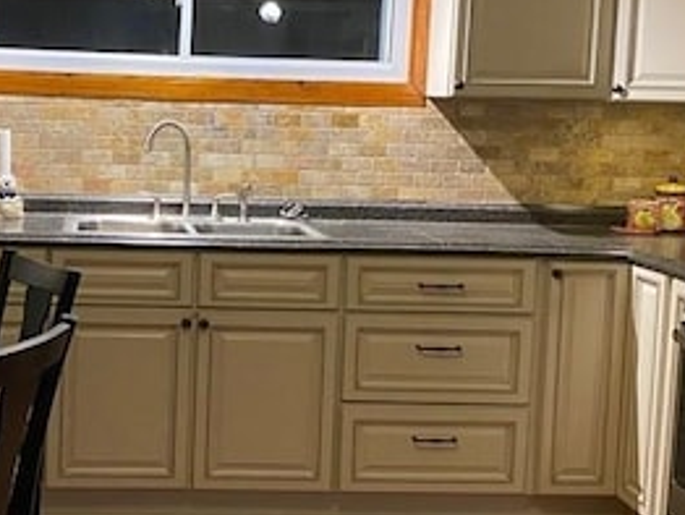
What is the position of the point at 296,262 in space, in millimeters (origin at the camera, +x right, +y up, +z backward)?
(-139, -15, -3779)

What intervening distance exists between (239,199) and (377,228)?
487 mm

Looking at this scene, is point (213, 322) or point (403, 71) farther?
point (403, 71)

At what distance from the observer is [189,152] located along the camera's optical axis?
4.28 m

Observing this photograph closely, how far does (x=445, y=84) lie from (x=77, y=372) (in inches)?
60.2

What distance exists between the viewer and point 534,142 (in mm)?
4511

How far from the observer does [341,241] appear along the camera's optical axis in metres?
3.81

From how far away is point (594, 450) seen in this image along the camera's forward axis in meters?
4.03

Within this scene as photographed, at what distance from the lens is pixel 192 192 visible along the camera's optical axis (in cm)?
433

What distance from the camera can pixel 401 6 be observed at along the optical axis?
445cm

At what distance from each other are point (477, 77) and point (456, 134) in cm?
35

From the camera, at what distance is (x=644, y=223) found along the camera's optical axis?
14.4ft

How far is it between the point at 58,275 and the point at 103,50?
5.92ft

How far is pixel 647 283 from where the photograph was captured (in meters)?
3.85

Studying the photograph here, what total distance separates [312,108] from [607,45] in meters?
0.98

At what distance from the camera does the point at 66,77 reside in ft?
13.9

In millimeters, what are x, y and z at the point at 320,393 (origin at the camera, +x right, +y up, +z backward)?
(-71, -410, -3855)

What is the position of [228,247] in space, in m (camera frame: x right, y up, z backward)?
(-0.33, 0.03, -3.70)

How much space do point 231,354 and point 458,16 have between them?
132cm
